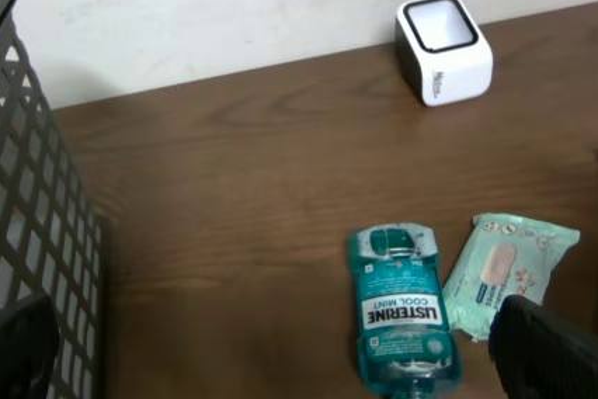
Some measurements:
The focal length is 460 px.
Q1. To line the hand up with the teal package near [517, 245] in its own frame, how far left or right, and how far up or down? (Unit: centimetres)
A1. right by 20.4 and down by 15.6

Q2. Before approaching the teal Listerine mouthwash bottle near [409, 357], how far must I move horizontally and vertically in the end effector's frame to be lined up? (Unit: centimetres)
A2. right by 9.7 and down by 19.2

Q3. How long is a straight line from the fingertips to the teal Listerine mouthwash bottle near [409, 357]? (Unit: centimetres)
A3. 26.4

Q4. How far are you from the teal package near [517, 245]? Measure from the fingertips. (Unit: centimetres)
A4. 34.8

